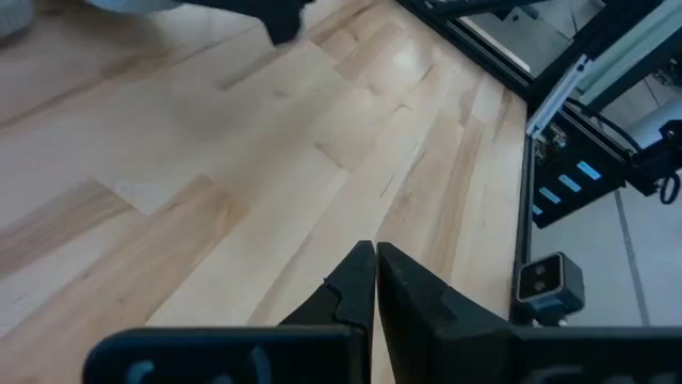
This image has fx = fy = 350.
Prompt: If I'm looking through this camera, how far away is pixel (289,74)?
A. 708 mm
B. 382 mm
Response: B.

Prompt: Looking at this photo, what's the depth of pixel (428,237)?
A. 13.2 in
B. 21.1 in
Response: A.

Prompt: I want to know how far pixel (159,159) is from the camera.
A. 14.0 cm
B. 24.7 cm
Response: B.

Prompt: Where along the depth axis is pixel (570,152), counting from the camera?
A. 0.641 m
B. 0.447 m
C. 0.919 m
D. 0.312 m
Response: A.

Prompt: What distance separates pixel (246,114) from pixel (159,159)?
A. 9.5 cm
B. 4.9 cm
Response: A.

